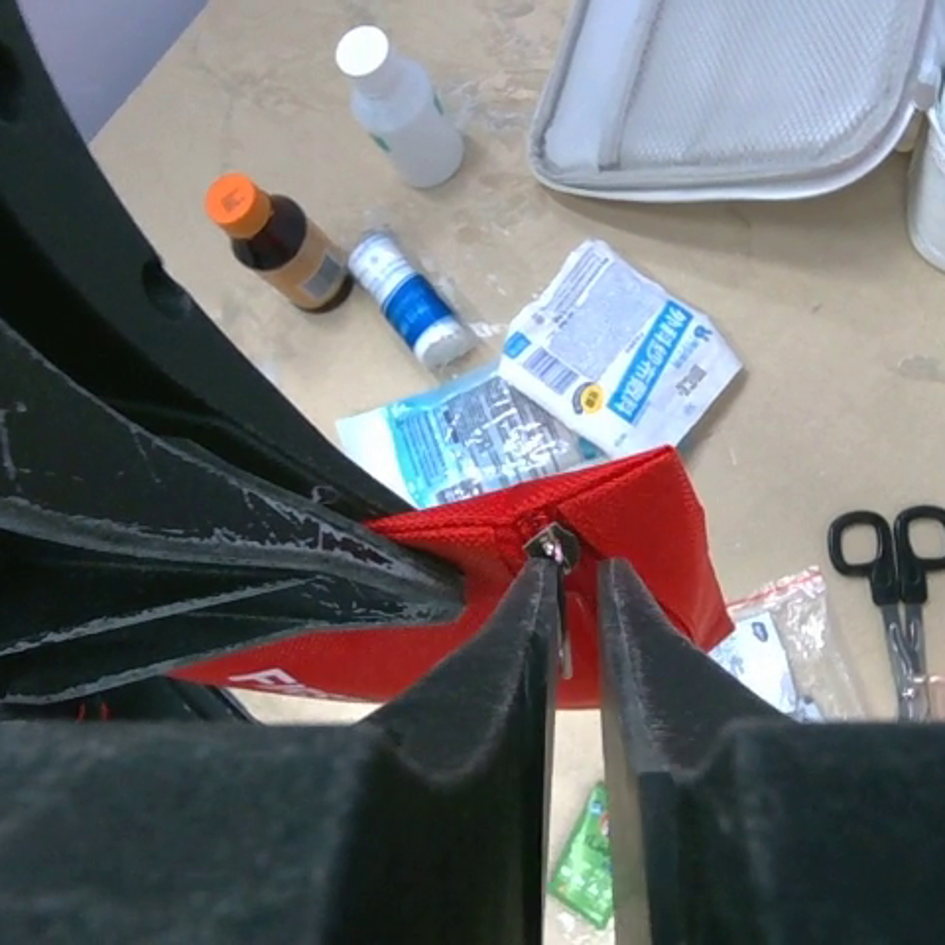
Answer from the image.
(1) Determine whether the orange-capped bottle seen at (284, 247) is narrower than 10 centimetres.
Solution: Yes
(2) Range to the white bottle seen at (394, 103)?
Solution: Approximately 45.3 centimetres
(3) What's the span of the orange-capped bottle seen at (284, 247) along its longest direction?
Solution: Approximately 9.6 centimetres
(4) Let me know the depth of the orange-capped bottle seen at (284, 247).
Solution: Approximately 45.6 centimetres
